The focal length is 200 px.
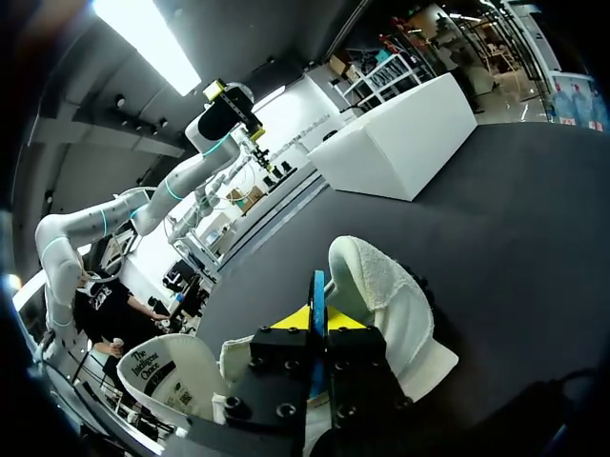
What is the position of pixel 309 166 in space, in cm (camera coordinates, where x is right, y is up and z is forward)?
(-9.9, 67.5, 190.2)

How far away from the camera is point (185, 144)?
3.60 meters

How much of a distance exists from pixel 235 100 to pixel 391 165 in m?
0.29

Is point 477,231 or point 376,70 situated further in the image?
point 376,70

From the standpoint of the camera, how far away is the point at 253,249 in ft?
2.60

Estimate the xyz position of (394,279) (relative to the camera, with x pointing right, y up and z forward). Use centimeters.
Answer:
(3.7, -2.3, 9.4)

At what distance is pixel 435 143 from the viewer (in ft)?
0.92

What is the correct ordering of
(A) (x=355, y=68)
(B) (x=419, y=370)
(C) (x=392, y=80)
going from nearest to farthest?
1. (B) (x=419, y=370)
2. (C) (x=392, y=80)
3. (A) (x=355, y=68)

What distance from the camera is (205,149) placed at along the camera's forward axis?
1.437 feet

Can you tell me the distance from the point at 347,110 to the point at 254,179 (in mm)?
2320

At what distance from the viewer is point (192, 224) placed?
5.086ft

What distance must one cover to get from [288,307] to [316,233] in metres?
0.20

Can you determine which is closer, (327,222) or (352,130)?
(352,130)

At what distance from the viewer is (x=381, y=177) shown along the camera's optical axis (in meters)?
0.32

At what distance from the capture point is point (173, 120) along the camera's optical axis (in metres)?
2.75

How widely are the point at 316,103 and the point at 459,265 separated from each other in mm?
4900

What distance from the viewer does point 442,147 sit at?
288 millimetres

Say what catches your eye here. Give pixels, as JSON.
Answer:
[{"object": "insole", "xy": [316, 284]}]
